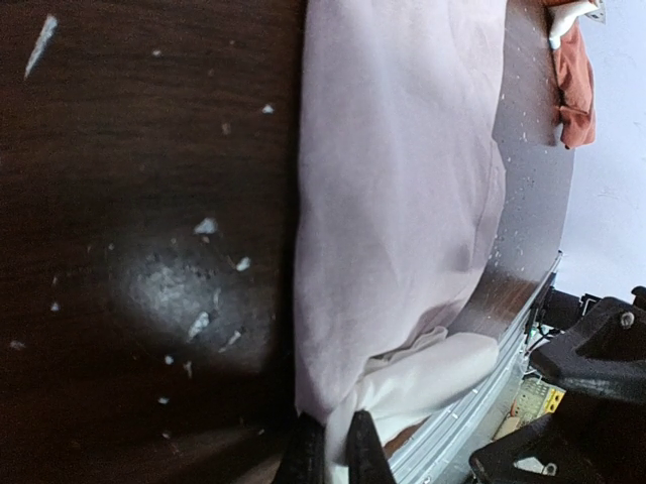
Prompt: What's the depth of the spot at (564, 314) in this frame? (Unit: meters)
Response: Roughly 0.443 m.

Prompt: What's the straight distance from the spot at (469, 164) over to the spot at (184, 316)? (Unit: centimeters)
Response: ~11.5 cm

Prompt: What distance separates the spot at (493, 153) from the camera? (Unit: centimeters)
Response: Estimated at 14.7 cm.

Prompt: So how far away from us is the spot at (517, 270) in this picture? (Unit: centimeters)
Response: 27.2 cm or so.

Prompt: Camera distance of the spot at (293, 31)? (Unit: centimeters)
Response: It's 6.1 cm away.

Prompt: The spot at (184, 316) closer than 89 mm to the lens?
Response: Yes.

